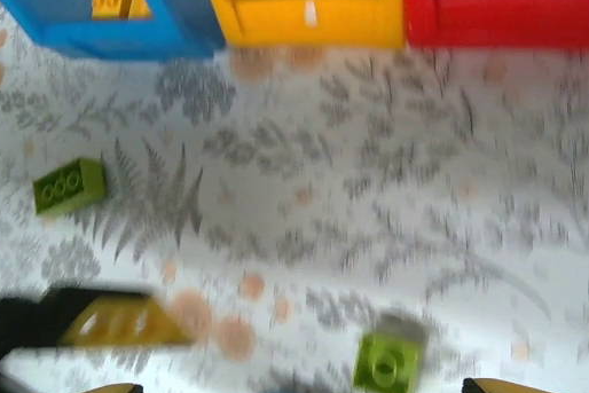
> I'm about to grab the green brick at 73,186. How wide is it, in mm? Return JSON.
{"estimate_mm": 37}
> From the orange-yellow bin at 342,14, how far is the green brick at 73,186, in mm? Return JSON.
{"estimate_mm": 251}
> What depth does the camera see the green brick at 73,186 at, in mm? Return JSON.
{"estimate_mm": 361}
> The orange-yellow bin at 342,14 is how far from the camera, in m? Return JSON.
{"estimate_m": 0.243}
